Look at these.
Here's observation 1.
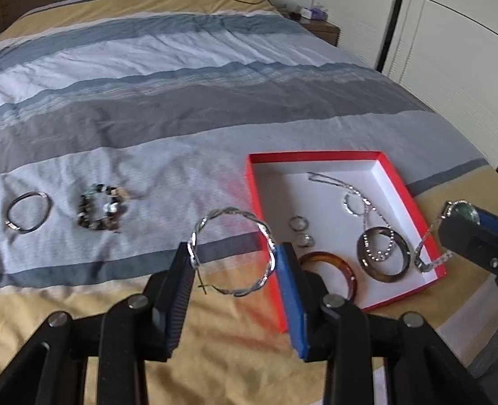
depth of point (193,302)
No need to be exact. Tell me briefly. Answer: The camera is separated from point (193,302) by 0.24 metres.
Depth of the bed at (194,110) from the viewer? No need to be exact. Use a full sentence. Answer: The bed at (194,110) lies at roughly 0.43 metres from the camera.
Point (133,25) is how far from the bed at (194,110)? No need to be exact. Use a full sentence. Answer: The distance from the bed at (194,110) to point (133,25) is 0.71 metres.
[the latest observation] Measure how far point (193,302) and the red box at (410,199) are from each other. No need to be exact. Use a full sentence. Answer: The distance separating point (193,302) and the red box at (410,199) is roughly 0.29 metres.
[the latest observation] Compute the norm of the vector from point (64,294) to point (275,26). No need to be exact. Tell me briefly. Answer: The Euclidean distance from point (64,294) to point (275,26) measures 1.12 metres.
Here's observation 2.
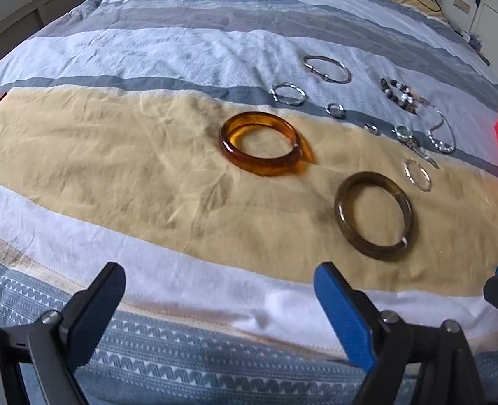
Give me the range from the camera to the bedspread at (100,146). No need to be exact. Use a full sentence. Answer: Seen from the camera, the bedspread at (100,146) lies at a depth of 0.21 metres.
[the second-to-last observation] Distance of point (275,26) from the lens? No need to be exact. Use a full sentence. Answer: From the look of it, point (275,26) is 0.94 metres from the camera.
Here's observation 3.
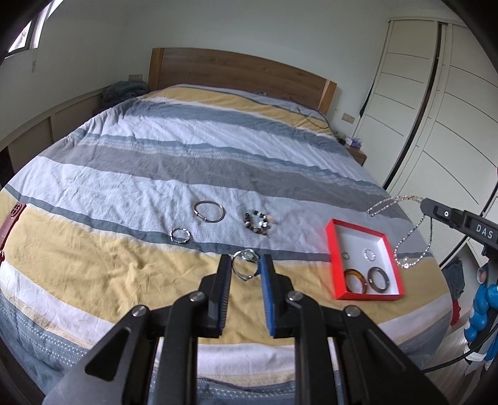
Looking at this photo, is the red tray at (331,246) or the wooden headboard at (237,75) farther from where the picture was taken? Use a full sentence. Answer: Of the red tray at (331,246) and the wooden headboard at (237,75), the more distant from the viewpoint is the wooden headboard.
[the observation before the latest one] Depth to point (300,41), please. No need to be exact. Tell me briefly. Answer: The depth of point (300,41) is 0.34 metres.
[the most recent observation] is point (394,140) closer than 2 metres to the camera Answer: yes
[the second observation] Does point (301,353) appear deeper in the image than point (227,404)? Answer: yes
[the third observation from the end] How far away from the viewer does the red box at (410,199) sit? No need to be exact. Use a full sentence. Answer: The range from the camera to the red box at (410,199) is 0.31 metres.
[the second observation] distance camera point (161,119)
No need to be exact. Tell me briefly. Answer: Point (161,119) is at a depth of 0.23 metres.
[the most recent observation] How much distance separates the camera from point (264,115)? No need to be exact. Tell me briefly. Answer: The depth of point (264,115) is 1.29 metres.
